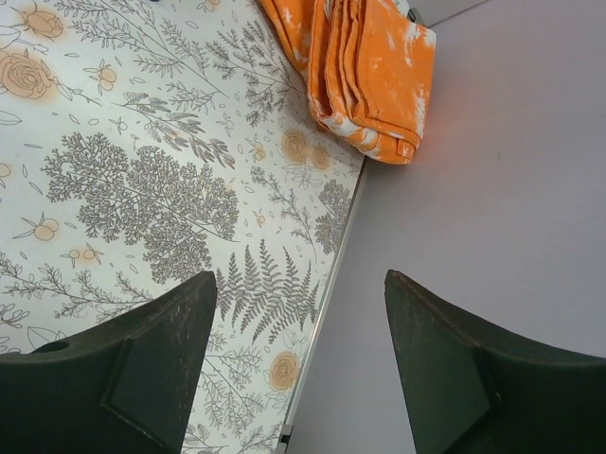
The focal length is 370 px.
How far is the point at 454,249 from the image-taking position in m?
0.409

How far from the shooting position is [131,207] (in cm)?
27.8

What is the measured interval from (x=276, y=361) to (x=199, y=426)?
3.70 inches

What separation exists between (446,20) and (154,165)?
1.830ft

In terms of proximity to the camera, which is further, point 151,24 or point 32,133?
point 151,24

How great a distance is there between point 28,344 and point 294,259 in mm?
239

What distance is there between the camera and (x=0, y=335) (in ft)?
0.729

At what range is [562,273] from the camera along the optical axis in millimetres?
331

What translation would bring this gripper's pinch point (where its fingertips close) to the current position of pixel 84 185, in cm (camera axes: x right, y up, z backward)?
(-15.0, 5.1, -10.7)

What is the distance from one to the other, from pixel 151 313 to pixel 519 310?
1.128ft

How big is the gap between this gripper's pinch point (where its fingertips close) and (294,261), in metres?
0.252

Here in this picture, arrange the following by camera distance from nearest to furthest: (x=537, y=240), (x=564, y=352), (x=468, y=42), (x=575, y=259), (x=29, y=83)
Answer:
(x=564, y=352)
(x=29, y=83)
(x=575, y=259)
(x=537, y=240)
(x=468, y=42)

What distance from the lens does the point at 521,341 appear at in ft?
0.257

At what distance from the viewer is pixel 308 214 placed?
41.7 centimetres

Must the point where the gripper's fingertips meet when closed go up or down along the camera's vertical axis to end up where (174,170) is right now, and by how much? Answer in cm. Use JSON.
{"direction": "up", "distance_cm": 6.9}

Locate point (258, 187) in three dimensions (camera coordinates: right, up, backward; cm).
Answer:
(-4.4, 4.3, -36.7)

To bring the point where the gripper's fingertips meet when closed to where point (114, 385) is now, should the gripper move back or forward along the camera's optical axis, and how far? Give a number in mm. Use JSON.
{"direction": "back", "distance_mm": 79}

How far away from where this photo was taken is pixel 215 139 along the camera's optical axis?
1.089 feet

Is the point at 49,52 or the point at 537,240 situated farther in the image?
the point at 537,240

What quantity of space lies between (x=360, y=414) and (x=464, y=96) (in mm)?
424

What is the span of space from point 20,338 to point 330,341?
1.026 ft

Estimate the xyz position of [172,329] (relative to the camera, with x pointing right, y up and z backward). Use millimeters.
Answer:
(-35, -27, -101)

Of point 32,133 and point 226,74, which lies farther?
point 226,74

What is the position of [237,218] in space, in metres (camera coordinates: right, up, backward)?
(-0.062, 0.011, -0.348)

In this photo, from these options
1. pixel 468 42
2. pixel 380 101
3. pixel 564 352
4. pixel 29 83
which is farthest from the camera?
pixel 468 42

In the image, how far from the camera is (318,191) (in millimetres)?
429

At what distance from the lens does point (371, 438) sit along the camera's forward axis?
37.1cm
